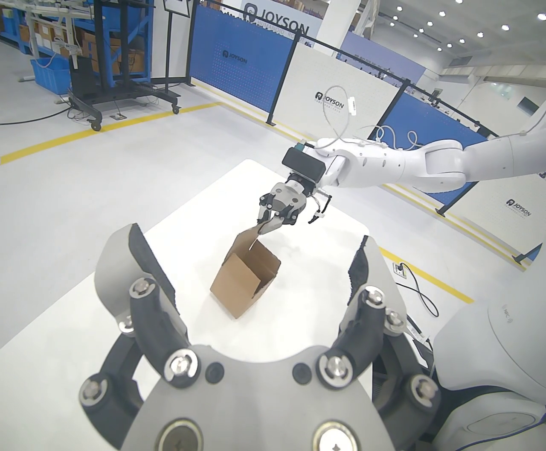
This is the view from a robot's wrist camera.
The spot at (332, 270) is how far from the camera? Depth: 23.7 inches.
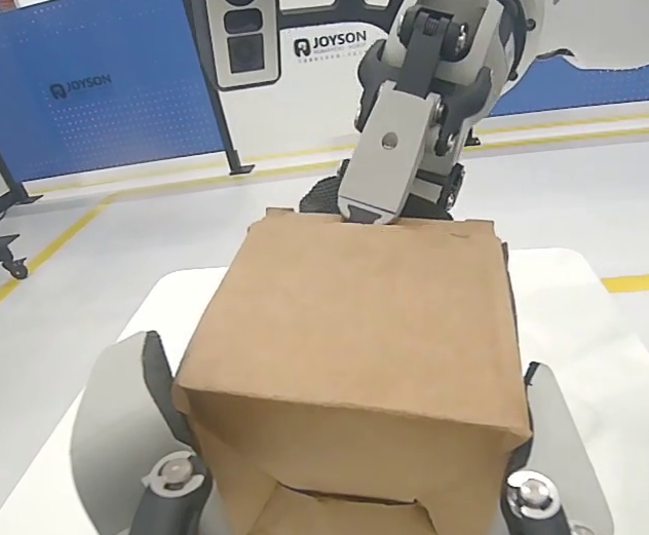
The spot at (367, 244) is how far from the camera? Depth: 5.9 inches.
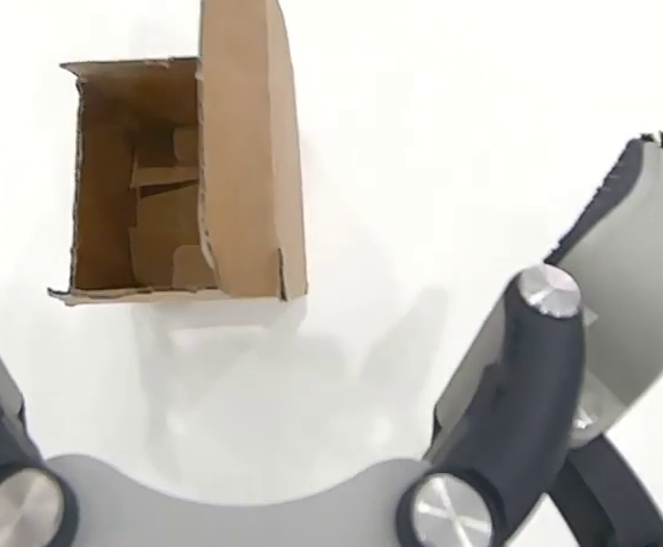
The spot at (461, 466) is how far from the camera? Depth: 2.9 inches.
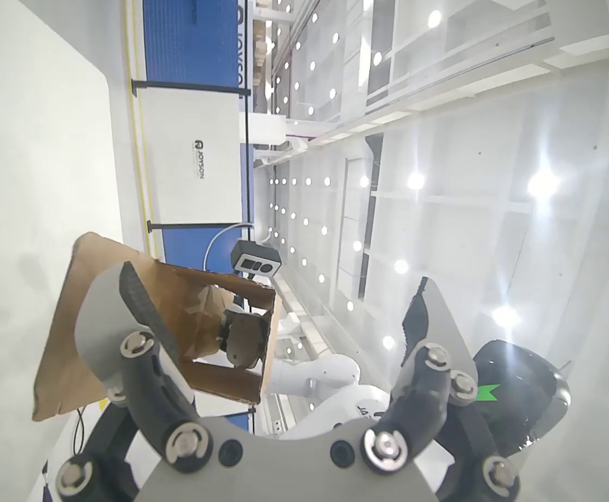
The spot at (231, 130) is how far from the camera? Depth: 112.2 inches.
